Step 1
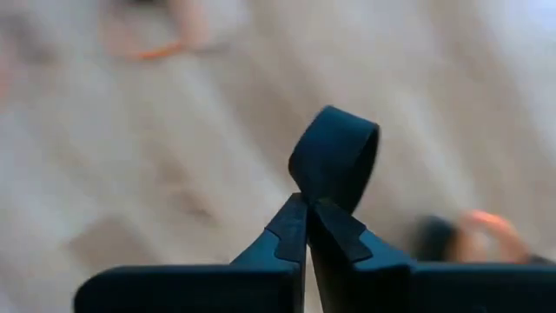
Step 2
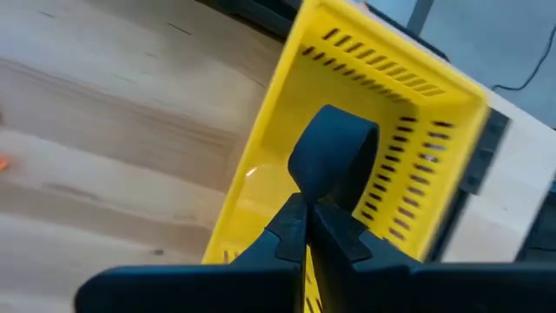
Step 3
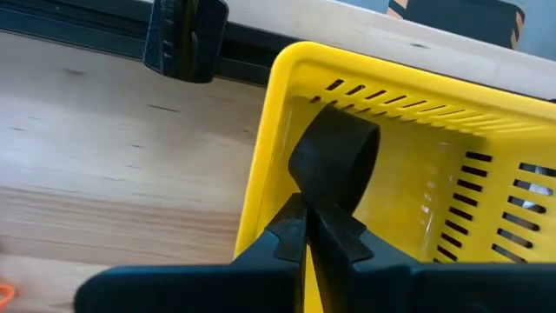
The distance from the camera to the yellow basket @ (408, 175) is 142 mm.
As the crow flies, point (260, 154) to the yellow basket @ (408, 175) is 96 mm.
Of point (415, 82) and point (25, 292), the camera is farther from point (25, 292).
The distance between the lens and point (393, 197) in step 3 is 143 mm.
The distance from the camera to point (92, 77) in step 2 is 144 mm.
